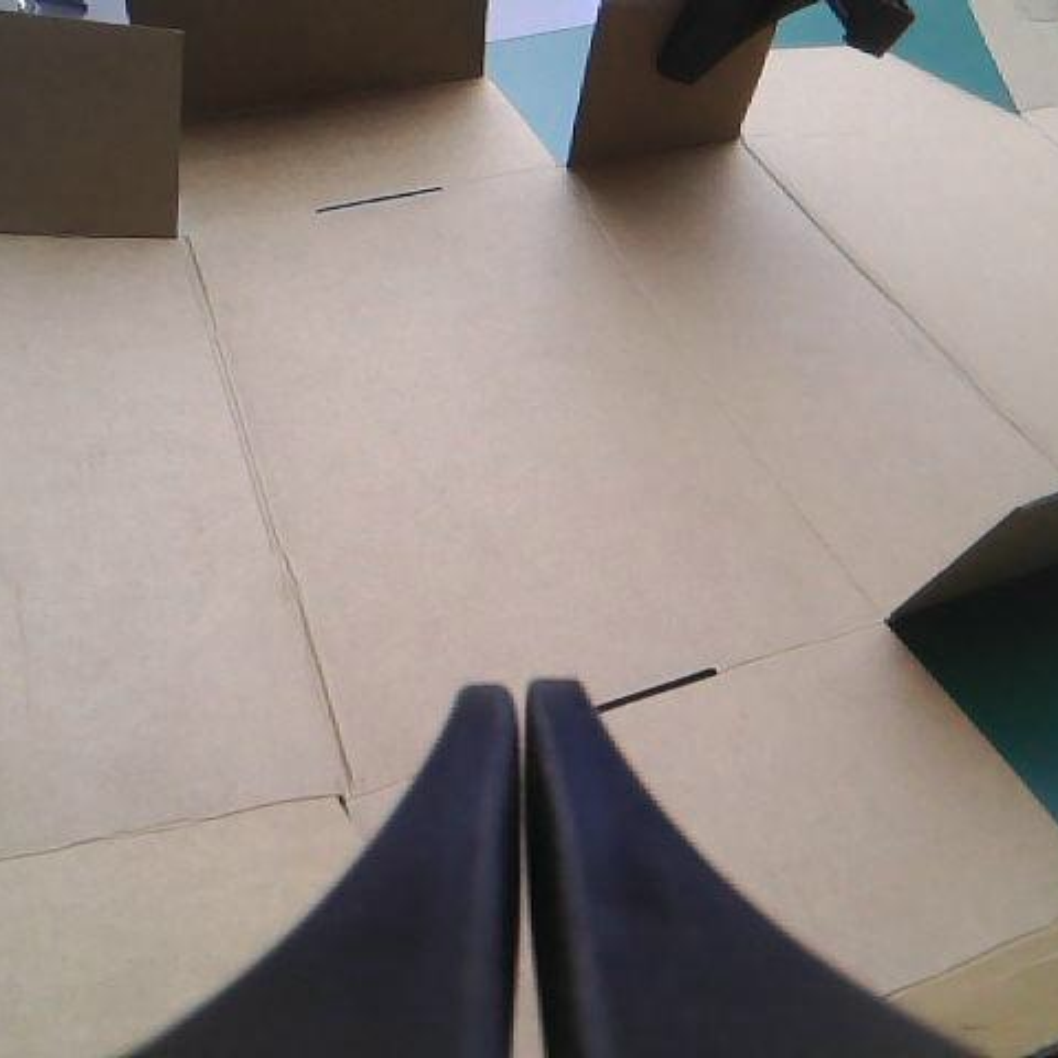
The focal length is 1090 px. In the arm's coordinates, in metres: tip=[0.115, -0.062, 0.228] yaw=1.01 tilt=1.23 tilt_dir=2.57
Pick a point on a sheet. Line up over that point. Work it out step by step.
Sheet: at (523, 441)
Going straight down, the gripper lands: below the image
Gap right in the image ≈ 0.008 m
Gap up in the image ≈ 0.268 m
Image right, in the arm's axes = (cos(yaw), sin(yaw)) = (cos(1.01), sin(1.01)) = (0.532, 0.847)
Image up, in the arm's axes = (-sin(yaw), cos(yaw)) = (-0.847, 0.532)
Move = gap right · image right + gap up · image up = 0.008 · (0.532, 0.847) + 0.268 · (-0.847, 0.532) = (-0.223, 0.149) m
Target = tip + move = (0.115, -0.062) + (-0.223, 0.149) = (-0.108, 0.087) m
Length of the move = √((-0.223)² + 0.149²) = 0.268 m
Lined up to begin with (within 0.02 m)? 0.268 ≥ 0.02, so no
